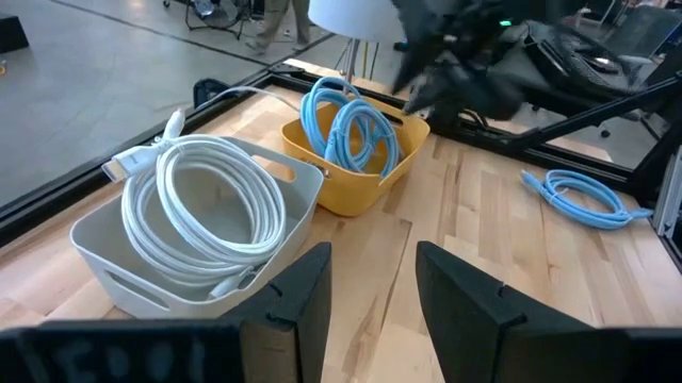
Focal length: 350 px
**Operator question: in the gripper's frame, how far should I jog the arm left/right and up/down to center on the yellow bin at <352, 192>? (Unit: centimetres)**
left by 0.2; down by 8.1

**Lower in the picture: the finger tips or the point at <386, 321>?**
the point at <386, 321>

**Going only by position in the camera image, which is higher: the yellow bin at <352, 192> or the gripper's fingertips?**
the yellow bin at <352, 192>

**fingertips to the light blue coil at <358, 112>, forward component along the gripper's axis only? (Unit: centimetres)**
39.7

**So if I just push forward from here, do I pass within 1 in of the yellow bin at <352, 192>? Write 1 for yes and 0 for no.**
0

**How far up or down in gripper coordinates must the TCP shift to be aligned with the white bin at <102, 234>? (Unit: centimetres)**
down by 7.3

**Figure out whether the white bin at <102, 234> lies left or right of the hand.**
left

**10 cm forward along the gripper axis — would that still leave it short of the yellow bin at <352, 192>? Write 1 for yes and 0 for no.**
1

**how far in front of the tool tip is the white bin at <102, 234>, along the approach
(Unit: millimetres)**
160

